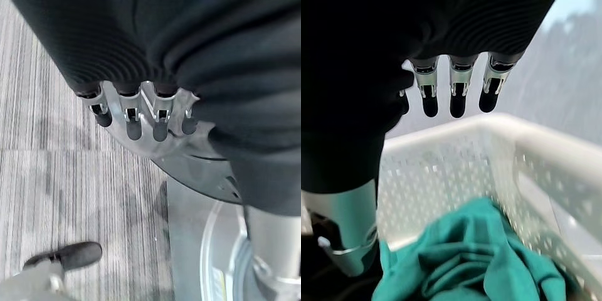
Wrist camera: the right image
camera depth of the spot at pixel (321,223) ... 5.9cm.
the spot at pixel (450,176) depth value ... 24.3cm.
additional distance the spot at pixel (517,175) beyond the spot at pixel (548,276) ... 4.5cm.
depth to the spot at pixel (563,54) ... 38.1cm.
